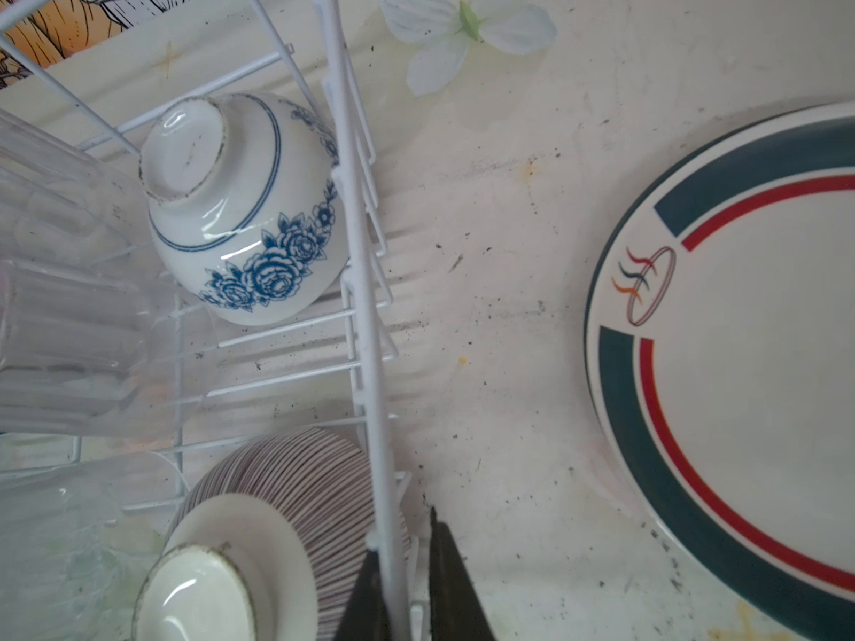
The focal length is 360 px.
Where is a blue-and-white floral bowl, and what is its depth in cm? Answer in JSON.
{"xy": [242, 211], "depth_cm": 14.8}
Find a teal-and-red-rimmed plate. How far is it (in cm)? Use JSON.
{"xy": [770, 361], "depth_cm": 14.9}
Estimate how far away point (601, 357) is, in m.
0.148
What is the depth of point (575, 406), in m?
0.168
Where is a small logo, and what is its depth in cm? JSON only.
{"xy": [647, 283], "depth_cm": 15.4}
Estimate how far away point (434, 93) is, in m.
0.217
